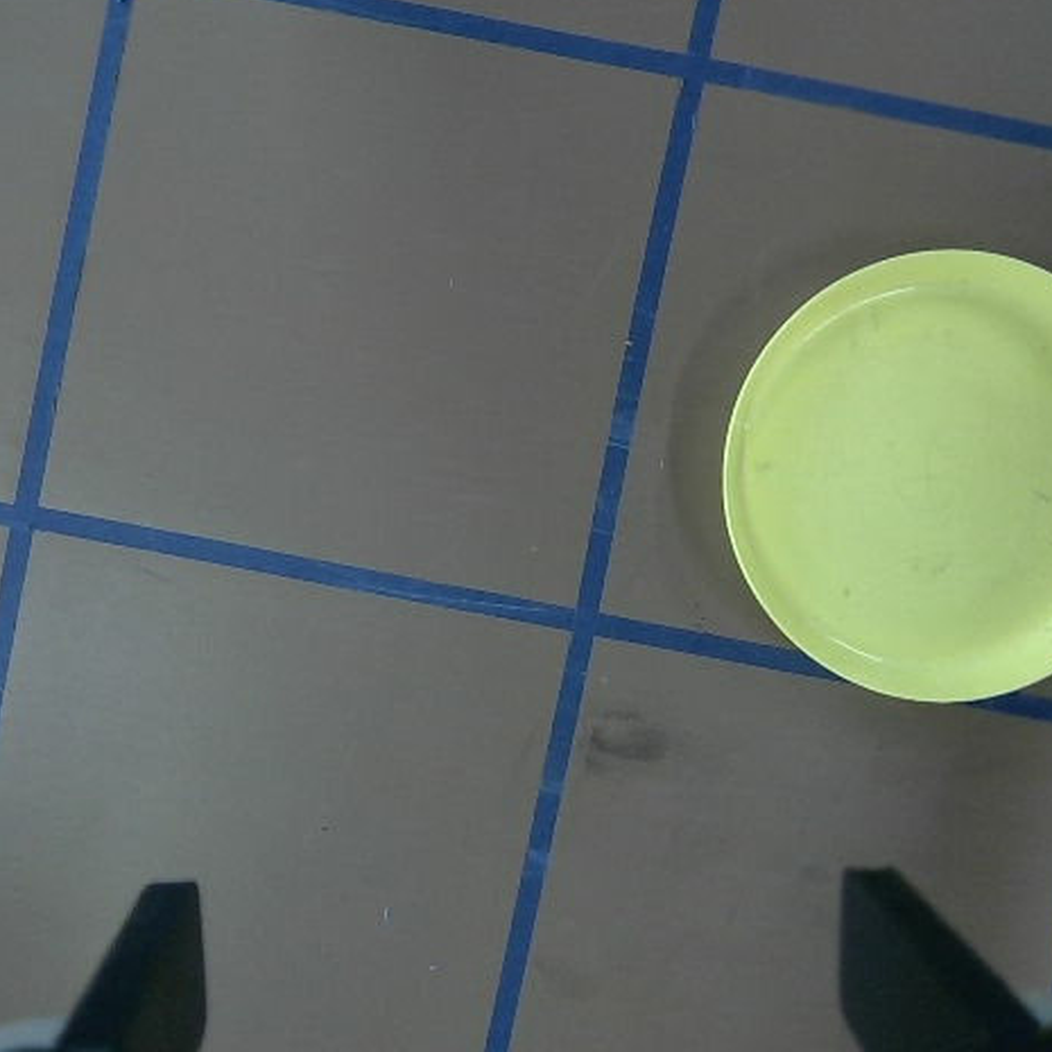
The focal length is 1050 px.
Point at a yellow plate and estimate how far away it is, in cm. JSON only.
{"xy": [940, 473], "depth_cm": 44.3}
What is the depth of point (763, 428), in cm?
44.0
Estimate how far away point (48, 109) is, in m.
0.44
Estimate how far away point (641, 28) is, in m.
0.44
